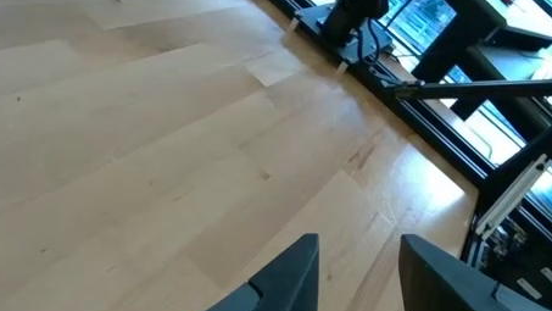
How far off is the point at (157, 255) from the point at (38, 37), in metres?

roughly 0.247 m

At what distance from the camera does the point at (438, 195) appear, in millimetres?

roughly 546 mm

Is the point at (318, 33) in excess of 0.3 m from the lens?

yes

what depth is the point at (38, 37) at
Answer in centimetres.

roughly 40.3 cm

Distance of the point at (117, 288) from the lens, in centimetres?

roughly 28.1 cm

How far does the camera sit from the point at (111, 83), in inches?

roughly 15.9 in

